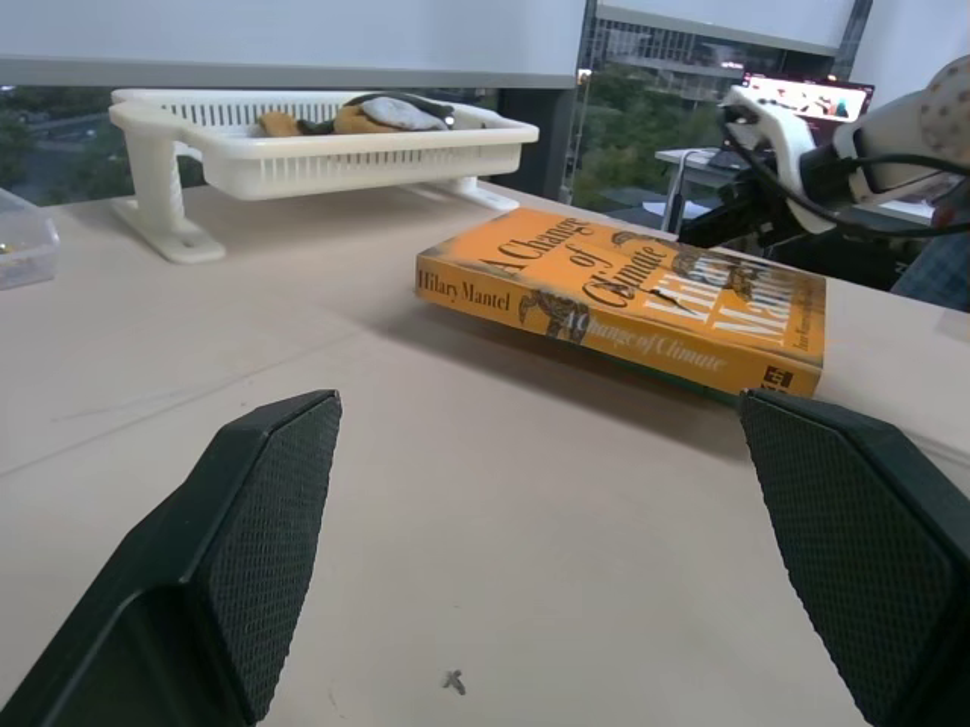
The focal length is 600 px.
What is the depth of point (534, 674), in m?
0.203
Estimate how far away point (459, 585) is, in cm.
23.3
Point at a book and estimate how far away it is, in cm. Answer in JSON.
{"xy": [620, 294], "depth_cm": 36.1}
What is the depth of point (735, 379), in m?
0.315
